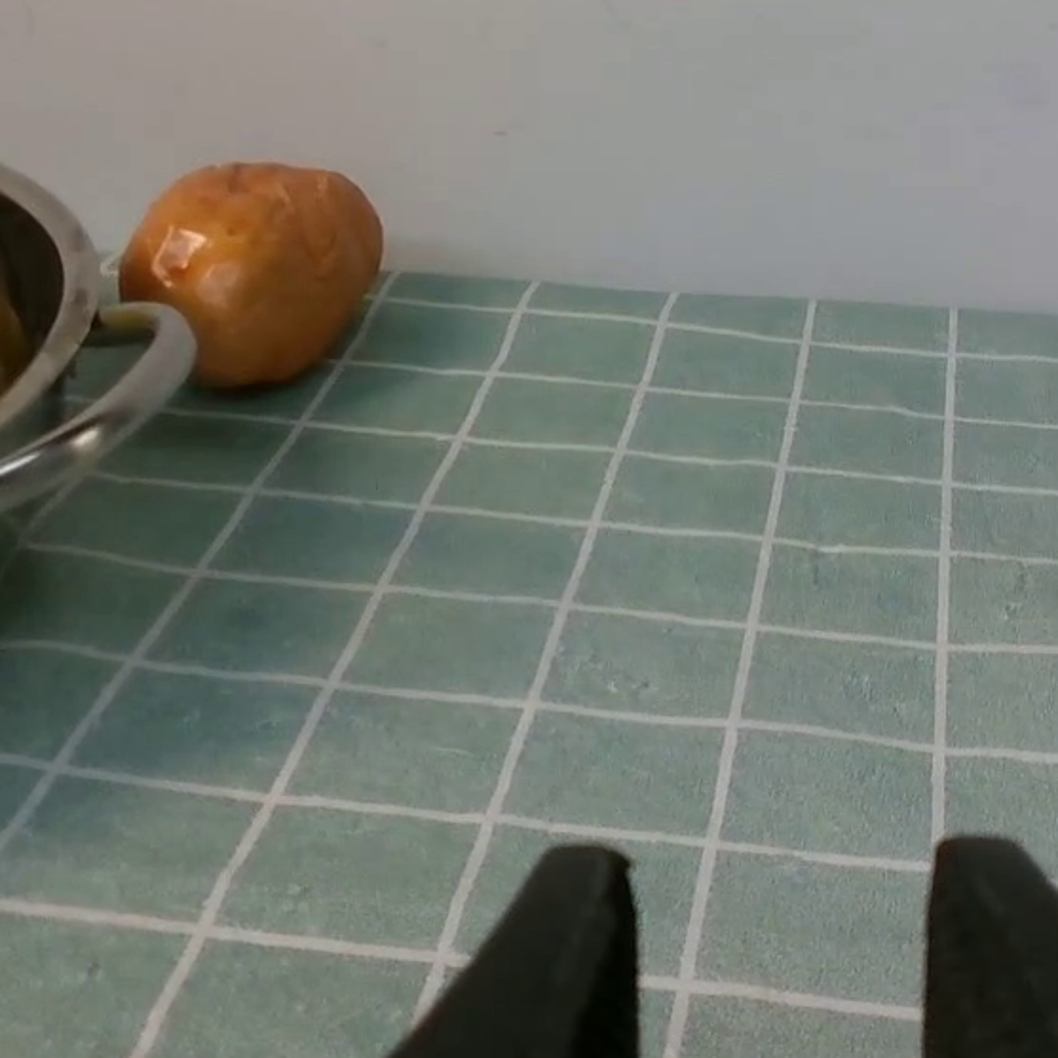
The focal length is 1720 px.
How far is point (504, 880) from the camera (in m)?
0.33
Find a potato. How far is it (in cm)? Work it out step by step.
Position in the image: (257, 245)
Opposite edges: (184, 176), (329, 344)
Apparent size = sqrt((329 - 184)^2 + (344 - 176)^2) = 222 px
True size: about 5.9 cm
Distance from the camera = focal length * true size / apparent size = 1720 * 5.9 / 222 = 45.7 cm
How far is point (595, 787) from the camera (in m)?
0.35
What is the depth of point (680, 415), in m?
0.49
